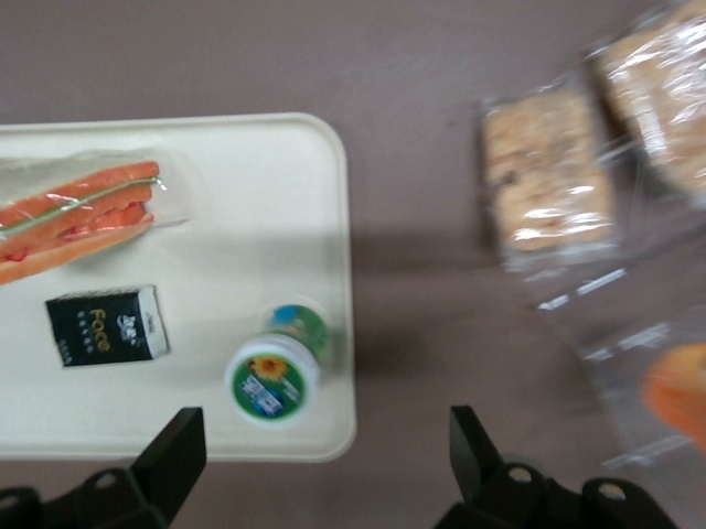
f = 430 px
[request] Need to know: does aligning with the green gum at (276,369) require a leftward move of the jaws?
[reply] yep
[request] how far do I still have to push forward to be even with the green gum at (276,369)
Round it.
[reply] Close to 9 centimetres.
